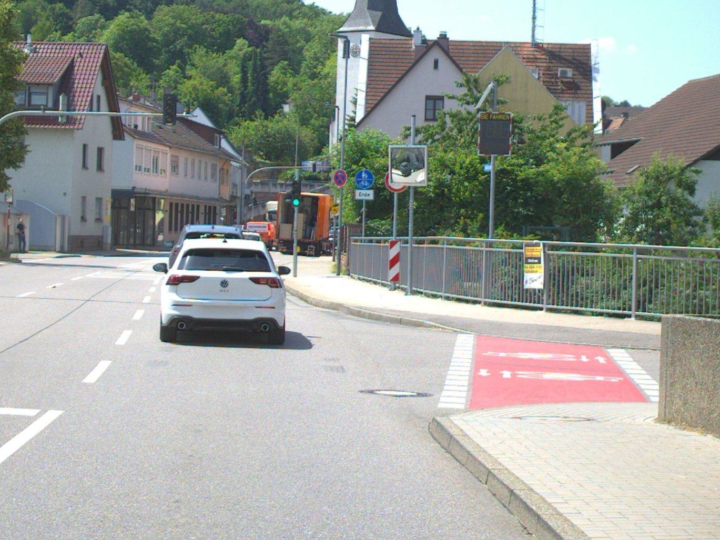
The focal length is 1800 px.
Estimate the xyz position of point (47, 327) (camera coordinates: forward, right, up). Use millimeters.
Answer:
(27072, -4715, -858)

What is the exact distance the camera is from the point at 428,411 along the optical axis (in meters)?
16.9

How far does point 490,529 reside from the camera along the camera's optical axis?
32.0 feet

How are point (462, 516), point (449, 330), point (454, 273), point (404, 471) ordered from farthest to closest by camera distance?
1. point (454, 273)
2. point (449, 330)
3. point (404, 471)
4. point (462, 516)

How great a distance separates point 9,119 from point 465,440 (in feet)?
175

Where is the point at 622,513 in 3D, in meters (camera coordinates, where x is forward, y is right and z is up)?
(9.44, 1.37, -1.27)

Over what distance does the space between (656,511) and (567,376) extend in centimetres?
1225

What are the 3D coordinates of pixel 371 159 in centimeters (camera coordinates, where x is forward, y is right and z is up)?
(6341, 38, 389)

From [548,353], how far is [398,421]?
10.1m

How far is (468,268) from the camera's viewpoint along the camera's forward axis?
36.9 m

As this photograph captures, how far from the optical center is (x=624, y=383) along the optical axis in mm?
21235

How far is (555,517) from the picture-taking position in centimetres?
948

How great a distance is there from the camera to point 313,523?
31.8ft

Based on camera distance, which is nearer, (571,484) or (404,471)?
(571,484)

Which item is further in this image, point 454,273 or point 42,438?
point 454,273

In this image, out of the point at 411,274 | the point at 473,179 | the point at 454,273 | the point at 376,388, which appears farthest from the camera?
the point at 473,179

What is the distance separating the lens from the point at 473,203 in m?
60.6

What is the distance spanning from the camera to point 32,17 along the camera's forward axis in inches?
2627

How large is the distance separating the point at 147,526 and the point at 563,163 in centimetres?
5206

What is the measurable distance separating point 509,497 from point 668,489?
3.10ft

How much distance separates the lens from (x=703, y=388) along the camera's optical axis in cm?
1430

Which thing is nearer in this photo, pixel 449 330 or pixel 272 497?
pixel 272 497

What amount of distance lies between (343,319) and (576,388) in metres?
11.2
